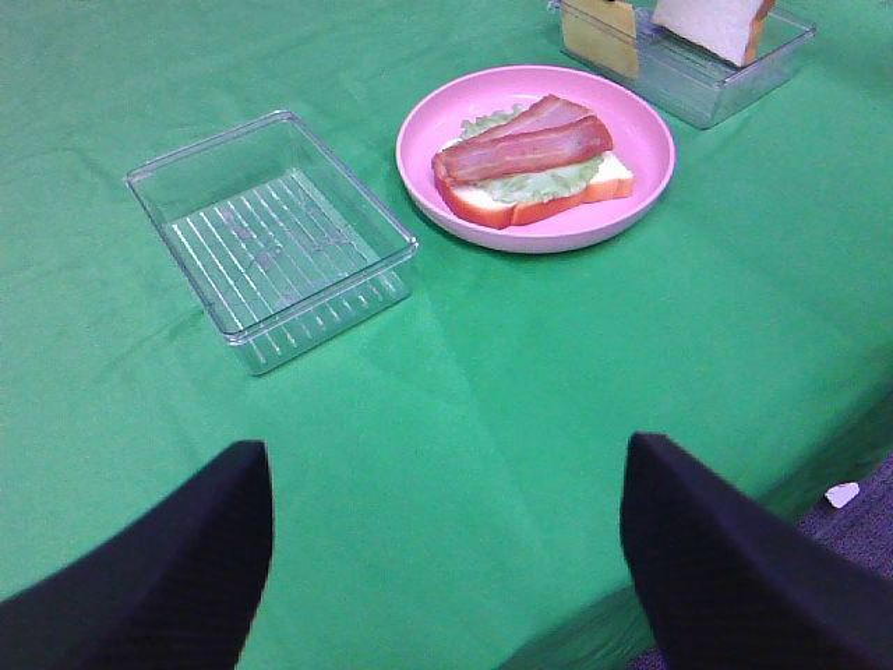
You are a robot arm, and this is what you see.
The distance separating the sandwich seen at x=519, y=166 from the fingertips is 41.7 centimeters.
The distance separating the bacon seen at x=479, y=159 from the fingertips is 42.1 centimeters.
